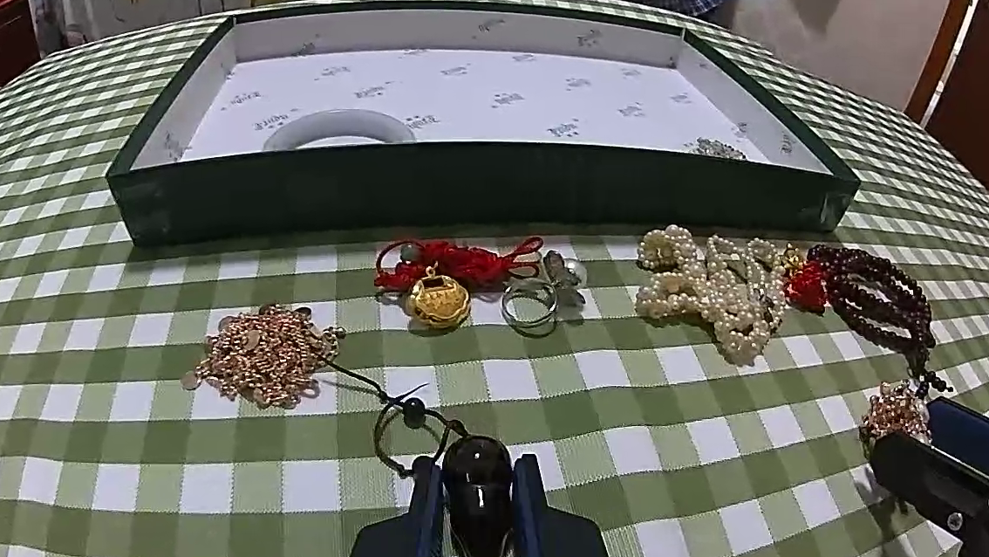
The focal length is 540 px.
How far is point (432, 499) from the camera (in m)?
0.101
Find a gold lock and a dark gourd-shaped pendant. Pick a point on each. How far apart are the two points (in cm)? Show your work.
Gold lock: pixel (438, 298), depth: about 16.2 cm
Dark gourd-shaped pendant: pixel (477, 512), depth: about 11.4 cm
Offset across the image: about 5.2 cm
Depth offset = 16.2 - 11.4 = 4.8 cm
Distance = sqrt(offset across the image^2 + depth offset^2) = sqrt(5.2^2 + 4.8^2) = 7.1 cm
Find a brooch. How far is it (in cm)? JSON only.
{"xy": [896, 416], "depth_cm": 14.4}
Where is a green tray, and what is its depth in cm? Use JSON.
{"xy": [473, 189], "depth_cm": 18.5}
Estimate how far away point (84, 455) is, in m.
0.121
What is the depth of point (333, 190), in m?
0.175
